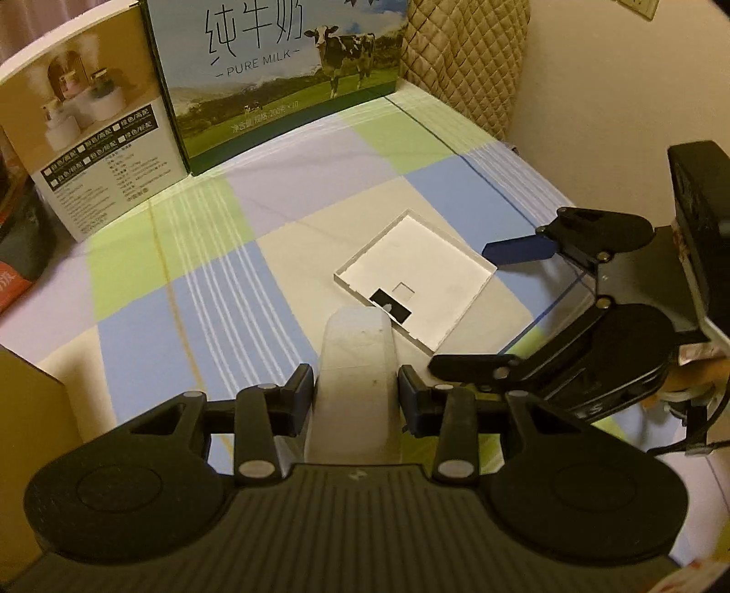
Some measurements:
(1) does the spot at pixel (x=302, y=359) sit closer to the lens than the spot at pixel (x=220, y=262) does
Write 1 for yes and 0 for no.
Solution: 1
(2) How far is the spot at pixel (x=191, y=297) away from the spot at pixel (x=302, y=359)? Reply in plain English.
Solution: Best guess: 0.094 m.
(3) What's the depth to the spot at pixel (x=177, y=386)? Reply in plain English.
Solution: Close to 0.189 m.
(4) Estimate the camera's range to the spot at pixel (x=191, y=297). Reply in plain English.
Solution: It's 0.222 m away.
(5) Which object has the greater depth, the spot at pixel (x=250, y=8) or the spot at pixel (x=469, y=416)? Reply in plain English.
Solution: the spot at pixel (x=250, y=8)
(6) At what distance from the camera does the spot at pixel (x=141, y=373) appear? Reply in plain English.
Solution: The camera is 0.190 m from the spot at pixel (x=141, y=373).
